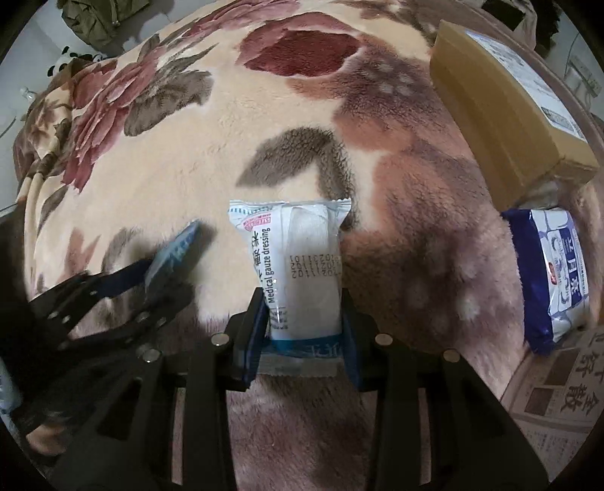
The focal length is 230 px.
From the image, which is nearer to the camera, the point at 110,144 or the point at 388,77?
the point at 388,77

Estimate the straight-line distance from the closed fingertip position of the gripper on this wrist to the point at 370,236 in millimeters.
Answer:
57

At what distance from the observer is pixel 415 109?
0.523 ft

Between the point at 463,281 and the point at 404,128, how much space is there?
12.1cm

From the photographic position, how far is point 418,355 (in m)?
0.067

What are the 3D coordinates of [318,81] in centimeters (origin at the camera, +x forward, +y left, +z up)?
(18.3, -1.9, 15.1)

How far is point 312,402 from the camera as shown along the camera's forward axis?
119 millimetres

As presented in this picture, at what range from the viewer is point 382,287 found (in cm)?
12.3

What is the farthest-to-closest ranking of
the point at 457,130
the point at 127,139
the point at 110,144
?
1. the point at 110,144
2. the point at 127,139
3. the point at 457,130

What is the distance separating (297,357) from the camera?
0.306 ft

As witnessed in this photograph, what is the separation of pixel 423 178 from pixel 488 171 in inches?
2.46

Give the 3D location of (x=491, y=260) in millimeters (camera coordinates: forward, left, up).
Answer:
(110, -123, -13)

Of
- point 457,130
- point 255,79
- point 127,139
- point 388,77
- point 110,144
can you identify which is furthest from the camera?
point 110,144

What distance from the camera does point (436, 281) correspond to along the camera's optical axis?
0.113 metres

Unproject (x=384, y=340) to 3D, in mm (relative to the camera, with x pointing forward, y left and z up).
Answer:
(72, -30, -35)

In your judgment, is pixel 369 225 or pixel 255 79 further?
pixel 255 79

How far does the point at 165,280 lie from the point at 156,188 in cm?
10.3

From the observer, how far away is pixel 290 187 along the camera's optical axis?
16.1 cm

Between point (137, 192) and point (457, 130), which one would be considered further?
point (137, 192)

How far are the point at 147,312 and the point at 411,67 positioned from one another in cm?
32.3

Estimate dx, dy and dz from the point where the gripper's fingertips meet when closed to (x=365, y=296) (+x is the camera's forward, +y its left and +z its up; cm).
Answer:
(-0.5, -3.7, 0.5)

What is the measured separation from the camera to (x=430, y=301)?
11.2 cm

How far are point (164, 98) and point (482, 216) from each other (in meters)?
0.422

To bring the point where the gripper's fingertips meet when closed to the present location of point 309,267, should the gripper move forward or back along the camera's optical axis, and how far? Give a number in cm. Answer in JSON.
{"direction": "back", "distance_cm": 3.3}

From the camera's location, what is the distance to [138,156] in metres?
0.244

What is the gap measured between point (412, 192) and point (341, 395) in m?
0.134

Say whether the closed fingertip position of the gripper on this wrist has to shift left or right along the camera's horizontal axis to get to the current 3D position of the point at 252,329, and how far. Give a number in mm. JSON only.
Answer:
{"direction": "left", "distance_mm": 18}
